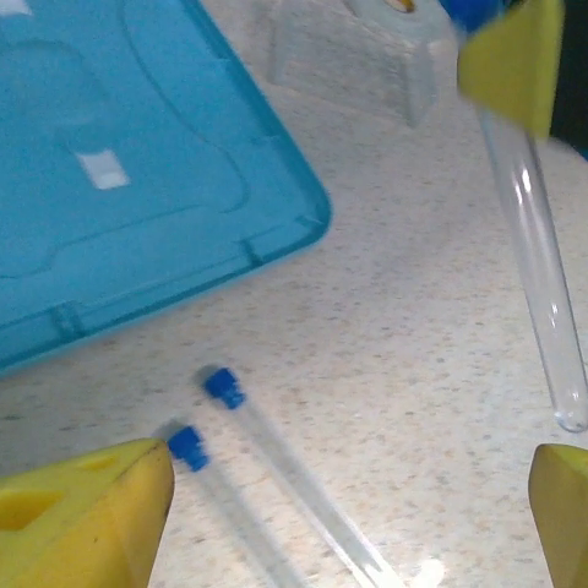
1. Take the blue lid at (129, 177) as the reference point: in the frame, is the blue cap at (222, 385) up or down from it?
Down.
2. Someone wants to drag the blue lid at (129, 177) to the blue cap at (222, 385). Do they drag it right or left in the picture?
Right.
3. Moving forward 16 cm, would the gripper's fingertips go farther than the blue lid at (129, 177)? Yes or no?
No.
